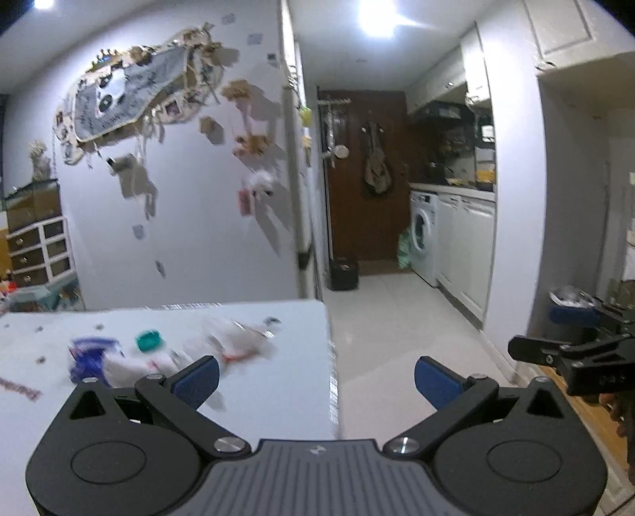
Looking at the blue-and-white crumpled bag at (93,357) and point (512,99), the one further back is point (512,99).
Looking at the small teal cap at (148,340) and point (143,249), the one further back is point (143,249).
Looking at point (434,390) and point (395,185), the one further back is point (395,185).
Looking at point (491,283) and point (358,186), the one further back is point (358,186).
